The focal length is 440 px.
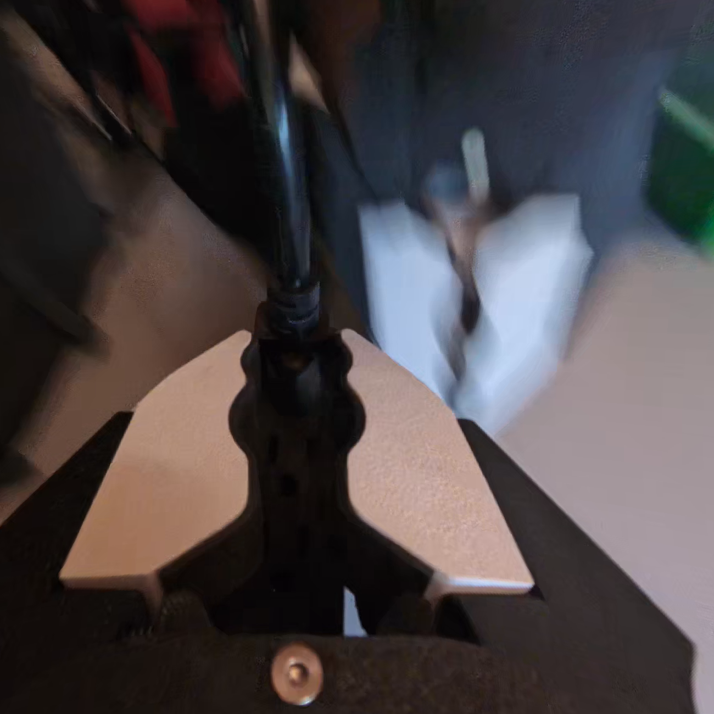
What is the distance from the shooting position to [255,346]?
0.390ft

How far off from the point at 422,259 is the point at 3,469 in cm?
19.1

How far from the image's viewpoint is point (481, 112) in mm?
107

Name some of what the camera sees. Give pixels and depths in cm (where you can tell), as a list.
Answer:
- pale table [685, 464]: 20.0 cm
- cord [285, 156]

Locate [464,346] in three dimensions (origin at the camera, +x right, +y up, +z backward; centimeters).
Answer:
(3.5, 0.3, -15.5)

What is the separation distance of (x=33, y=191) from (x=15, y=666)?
22.1cm

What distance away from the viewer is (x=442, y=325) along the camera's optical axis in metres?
0.152

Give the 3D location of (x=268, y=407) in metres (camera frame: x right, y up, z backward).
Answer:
(-0.032, -0.018, -0.150)

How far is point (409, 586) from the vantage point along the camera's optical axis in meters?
0.067

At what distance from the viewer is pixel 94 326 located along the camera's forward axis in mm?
222

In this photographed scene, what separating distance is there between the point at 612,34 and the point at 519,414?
0.470 ft

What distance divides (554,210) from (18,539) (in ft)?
0.457

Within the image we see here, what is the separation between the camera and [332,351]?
0.136 metres

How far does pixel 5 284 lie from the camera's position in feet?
0.576

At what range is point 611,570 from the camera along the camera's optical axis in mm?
69
